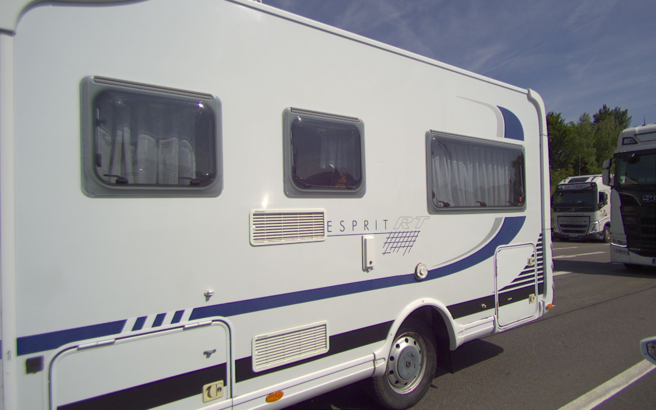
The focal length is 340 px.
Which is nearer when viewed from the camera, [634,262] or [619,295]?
[619,295]

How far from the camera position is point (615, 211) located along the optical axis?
348 inches

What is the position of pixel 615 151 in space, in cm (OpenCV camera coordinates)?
(752, -141, 888)

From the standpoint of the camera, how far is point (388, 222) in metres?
2.30

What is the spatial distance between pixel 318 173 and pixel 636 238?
914 cm

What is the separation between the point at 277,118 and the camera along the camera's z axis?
1.90 metres

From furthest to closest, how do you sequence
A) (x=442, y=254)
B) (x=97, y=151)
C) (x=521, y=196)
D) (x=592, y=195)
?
(x=592, y=195)
(x=521, y=196)
(x=442, y=254)
(x=97, y=151)

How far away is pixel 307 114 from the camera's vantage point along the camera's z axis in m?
1.99

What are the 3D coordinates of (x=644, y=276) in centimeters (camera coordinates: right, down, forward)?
(707, 150, 758)

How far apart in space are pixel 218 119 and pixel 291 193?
53cm

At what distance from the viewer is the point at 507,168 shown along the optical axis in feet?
10.9

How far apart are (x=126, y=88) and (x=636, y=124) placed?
11.7 m

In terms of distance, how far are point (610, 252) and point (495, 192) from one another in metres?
8.31

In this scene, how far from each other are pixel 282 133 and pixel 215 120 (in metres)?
0.37

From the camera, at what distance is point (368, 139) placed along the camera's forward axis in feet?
7.29

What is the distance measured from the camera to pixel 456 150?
290 cm

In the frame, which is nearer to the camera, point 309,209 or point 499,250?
point 309,209

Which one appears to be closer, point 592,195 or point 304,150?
point 304,150

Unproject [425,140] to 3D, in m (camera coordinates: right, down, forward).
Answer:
(0.70, -0.48, 2.49)

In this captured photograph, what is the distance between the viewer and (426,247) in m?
2.51

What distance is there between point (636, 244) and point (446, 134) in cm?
908

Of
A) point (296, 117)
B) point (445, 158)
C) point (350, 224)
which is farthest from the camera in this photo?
point (445, 158)

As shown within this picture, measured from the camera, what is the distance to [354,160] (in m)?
2.17
